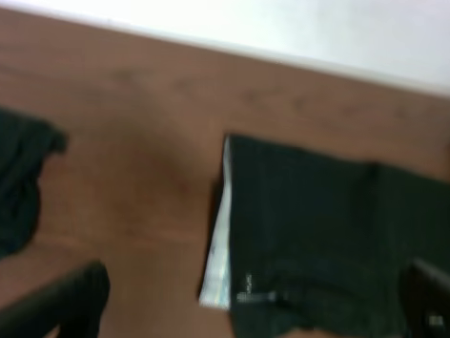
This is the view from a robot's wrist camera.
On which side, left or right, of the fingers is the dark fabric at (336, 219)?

Right.

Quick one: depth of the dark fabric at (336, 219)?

44.2 centimeters.

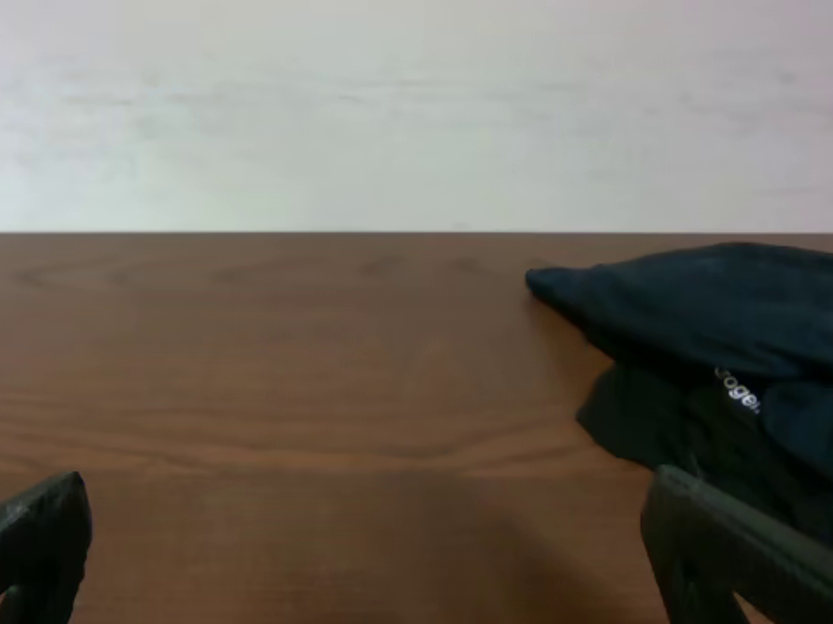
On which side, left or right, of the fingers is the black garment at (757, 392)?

Right.

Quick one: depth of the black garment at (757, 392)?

31.4 centimeters.

